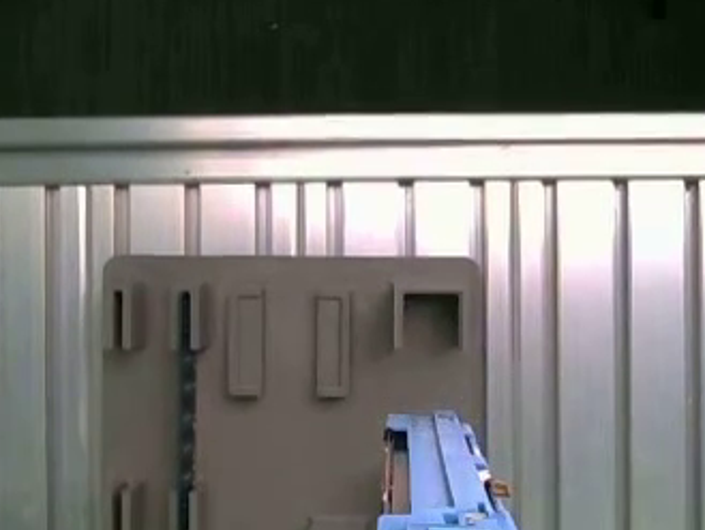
pixel (x=226, y=84) → the grey holder @ (x=290, y=455) length: 92.3 centimetres
range to pixel (x=286, y=241): 47.1 centimetres
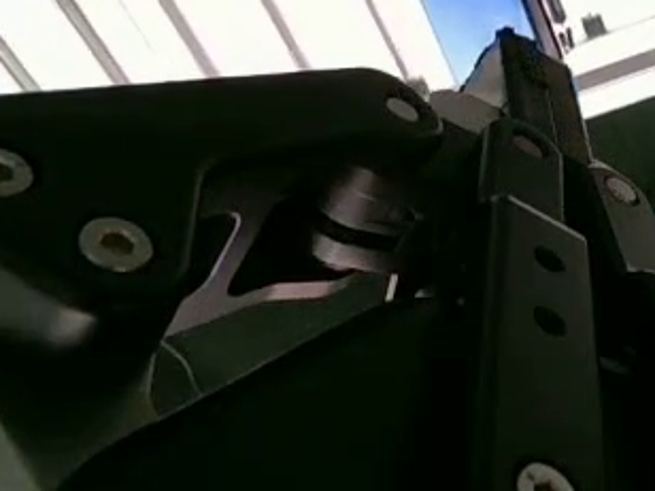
the disk @ (x=477, y=13) → pixel (x=175, y=139) length: 9.9 centimetres
range to the disk @ (x=477, y=13): 17.1 centimetres
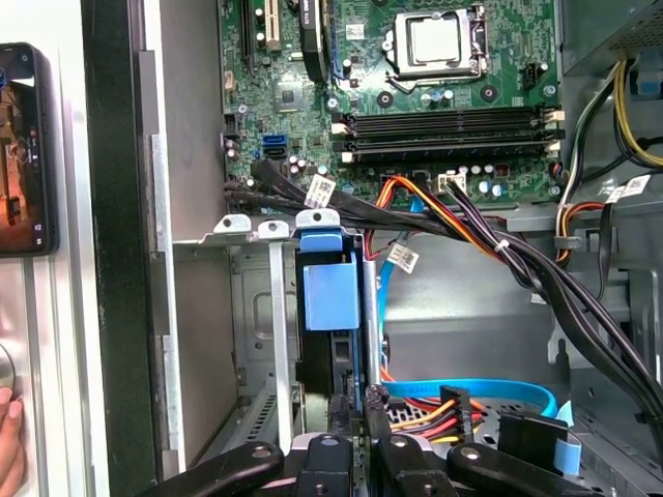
the phone @ (x=24, y=151) → pixel (x=304, y=351) length: 30.0 centimetres
range to the disk @ (x=328, y=301): 16.3 centimetres
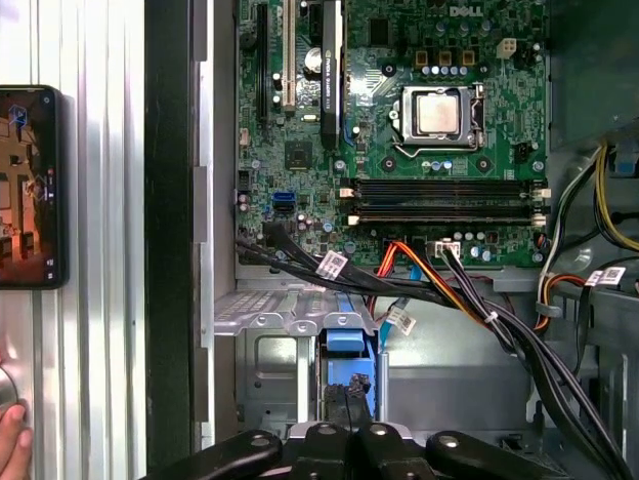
pixel (x=328, y=430) → the phone @ (x=28, y=188) length: 33.6 centimetres
range to the disk @ (x=345, y=374): 18.1 centimetres
